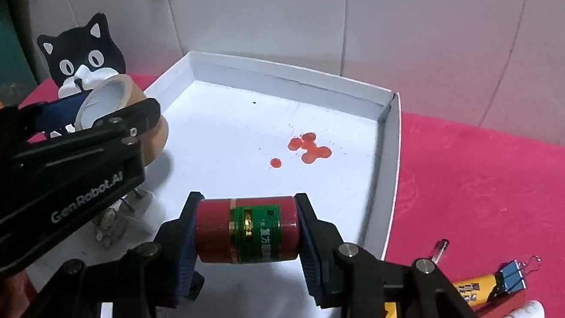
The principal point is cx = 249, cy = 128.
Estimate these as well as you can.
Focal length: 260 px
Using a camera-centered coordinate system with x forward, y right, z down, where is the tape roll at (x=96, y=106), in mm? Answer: 163, -106, -17
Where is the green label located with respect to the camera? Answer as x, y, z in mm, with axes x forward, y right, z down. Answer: 93, 3, 40
